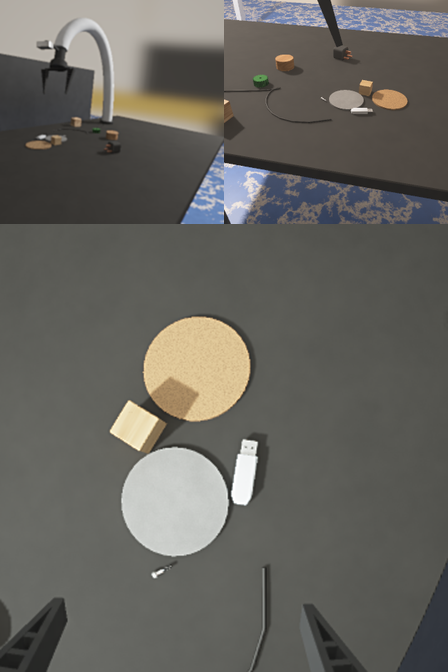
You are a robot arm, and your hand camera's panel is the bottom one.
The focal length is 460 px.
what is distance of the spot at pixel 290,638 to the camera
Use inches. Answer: 13.8
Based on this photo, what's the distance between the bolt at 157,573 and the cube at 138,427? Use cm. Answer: 12.0
